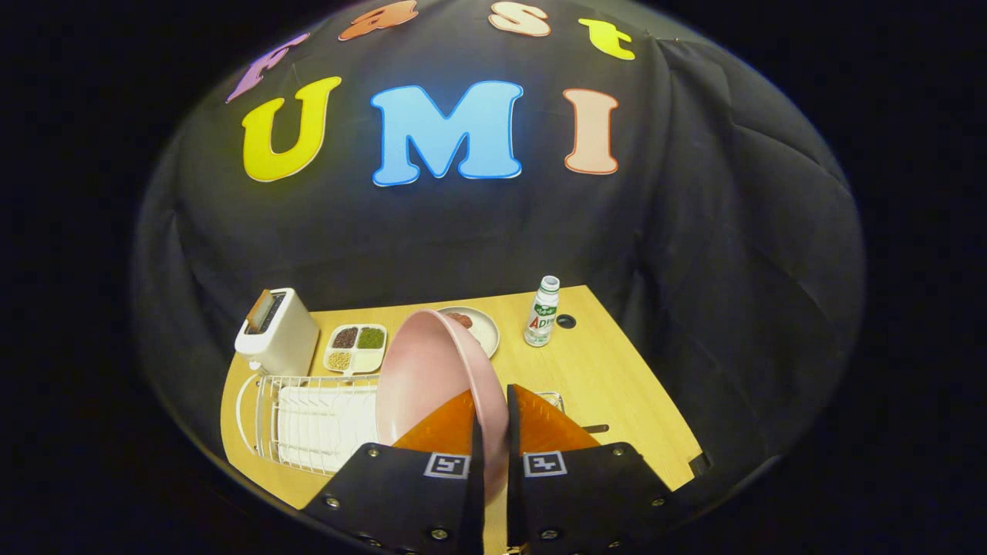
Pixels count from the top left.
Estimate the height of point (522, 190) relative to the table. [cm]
35.6
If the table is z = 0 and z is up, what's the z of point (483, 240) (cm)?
20.5
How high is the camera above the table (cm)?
47.5
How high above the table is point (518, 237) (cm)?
21.1
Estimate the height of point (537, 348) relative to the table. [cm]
0.0
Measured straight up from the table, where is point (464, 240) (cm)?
20.9
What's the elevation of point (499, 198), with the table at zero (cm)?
33.4
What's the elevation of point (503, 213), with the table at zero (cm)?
28.7
